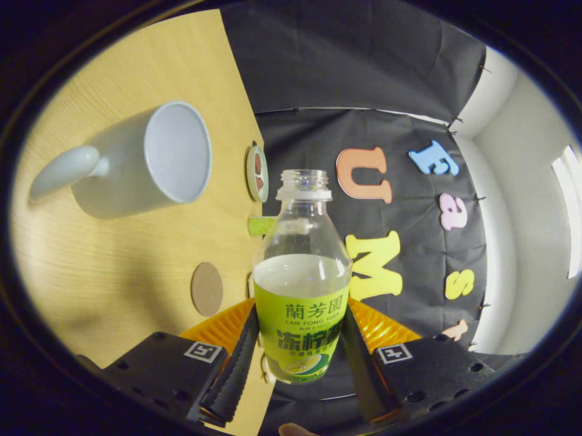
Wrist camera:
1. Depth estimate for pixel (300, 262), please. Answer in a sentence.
From the viewpoint of this photo, pixel (300, 262) is 9.9 centimetres away.
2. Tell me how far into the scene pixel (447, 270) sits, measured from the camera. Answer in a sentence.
Judging by eye, pixel (447, 270) is 75.6 centimetres from the camera.
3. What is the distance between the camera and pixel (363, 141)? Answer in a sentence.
Pixel (363, 141) sits 88.9 centimetres from the camera.
